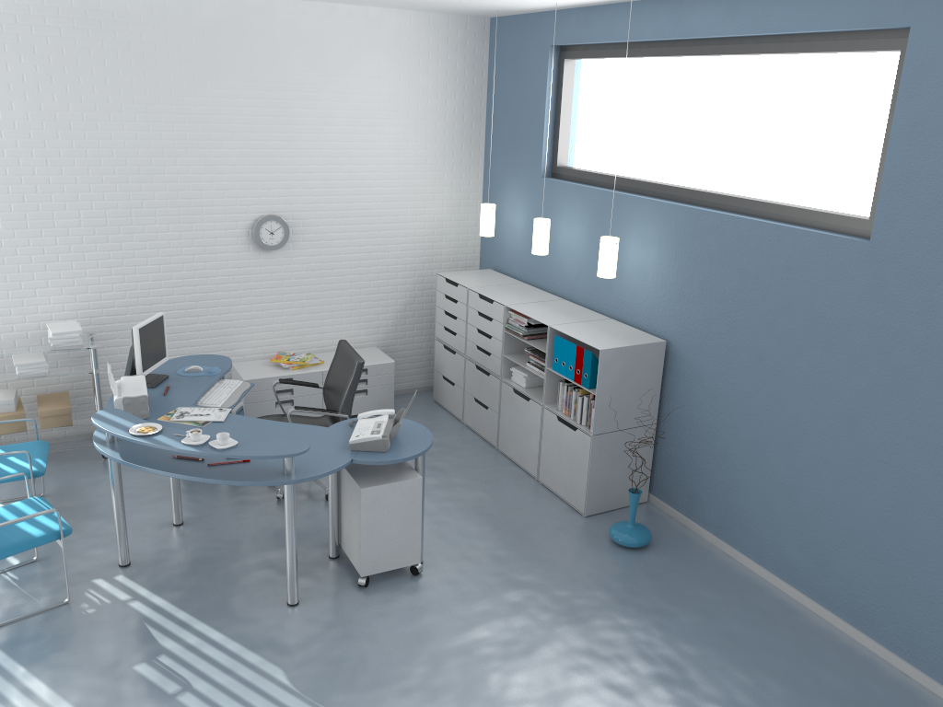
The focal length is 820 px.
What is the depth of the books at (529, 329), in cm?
590.0
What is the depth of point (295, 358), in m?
6.494
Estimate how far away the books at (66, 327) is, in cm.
564.3
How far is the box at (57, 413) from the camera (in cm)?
574.8
